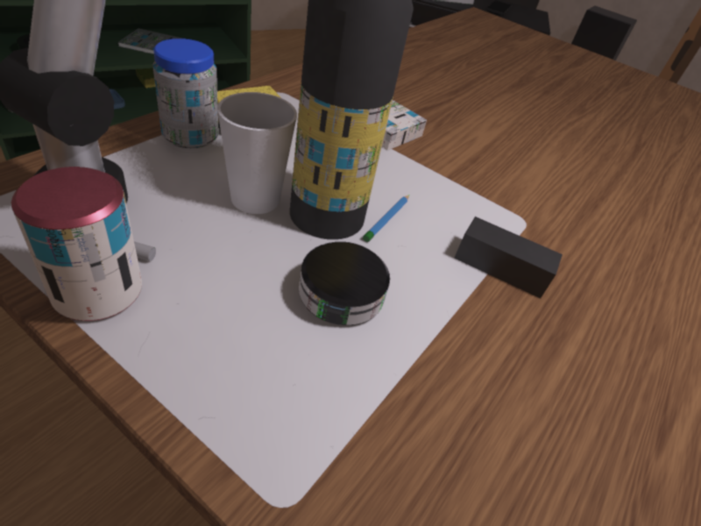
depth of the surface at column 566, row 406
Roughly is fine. 0.42 m
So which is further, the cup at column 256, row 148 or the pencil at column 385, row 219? the pencil
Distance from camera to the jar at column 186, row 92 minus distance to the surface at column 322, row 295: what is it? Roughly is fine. 0.13 m
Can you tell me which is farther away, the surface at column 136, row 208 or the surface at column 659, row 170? the surface at column 659, row 170
